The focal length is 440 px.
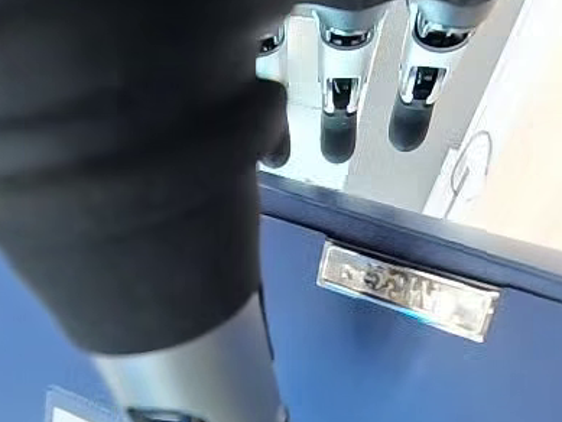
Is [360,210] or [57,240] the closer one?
[57,240]

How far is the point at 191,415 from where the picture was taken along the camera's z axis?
0.06 meters

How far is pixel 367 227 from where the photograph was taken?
0.14 metres

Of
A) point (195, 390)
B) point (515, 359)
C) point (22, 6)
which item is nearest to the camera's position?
point (22, 6)

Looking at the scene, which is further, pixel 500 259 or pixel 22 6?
pixel 500 259

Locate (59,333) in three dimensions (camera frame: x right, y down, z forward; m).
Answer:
(-0.083, 0.046, 0.161)

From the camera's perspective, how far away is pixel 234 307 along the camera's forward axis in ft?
0.20

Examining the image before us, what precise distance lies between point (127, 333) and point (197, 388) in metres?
0.01

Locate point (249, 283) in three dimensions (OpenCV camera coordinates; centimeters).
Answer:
(-0.5, 1.0, 6.2)

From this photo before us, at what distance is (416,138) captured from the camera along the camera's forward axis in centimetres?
20.1

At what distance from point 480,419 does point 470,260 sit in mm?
50

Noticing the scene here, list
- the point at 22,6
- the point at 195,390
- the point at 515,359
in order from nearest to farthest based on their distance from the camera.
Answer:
the point at 22,6 < the point at 195,390 < the point at 515,359

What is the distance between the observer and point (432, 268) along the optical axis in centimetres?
13.0

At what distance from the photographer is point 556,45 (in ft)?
2.46

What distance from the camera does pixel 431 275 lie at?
0.13 m

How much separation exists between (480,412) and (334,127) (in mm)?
136

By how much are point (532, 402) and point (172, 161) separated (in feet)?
0.43

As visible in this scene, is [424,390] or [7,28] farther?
[424,390]

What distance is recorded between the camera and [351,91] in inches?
7.82

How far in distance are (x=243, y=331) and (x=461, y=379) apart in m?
0.10

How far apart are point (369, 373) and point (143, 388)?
0.306 feet

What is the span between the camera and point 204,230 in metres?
0.05

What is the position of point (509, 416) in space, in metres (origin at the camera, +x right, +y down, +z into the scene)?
(0.069, 0.063, 0.126)
